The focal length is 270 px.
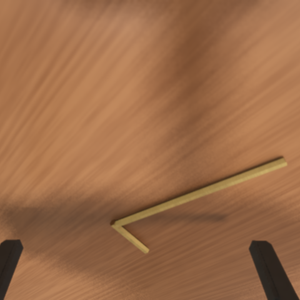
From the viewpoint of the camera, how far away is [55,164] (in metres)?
0.094

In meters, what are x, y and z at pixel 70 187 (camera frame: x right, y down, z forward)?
(-0.031, 0.014, 0.102)

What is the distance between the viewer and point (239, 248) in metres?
0.127

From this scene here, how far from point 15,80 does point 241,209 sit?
93 millimetres

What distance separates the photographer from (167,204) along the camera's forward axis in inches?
4.09

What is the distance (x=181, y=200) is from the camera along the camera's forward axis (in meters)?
0.102

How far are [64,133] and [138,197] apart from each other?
0.127ft

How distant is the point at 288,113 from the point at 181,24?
0.041 meters

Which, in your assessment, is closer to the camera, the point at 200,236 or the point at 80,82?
the point at 80,82

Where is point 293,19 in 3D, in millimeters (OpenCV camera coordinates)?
(33, -30, 63)

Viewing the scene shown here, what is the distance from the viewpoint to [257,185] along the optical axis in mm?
99

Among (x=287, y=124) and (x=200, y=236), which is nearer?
(x=287, y=124)

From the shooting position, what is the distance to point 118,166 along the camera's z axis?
94 mm

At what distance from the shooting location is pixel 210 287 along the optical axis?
15.5 centimetres

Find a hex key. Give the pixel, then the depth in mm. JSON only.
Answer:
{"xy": [191, 197], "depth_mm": 100}

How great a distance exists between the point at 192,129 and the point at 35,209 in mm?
75

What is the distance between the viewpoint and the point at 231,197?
10.4 cm
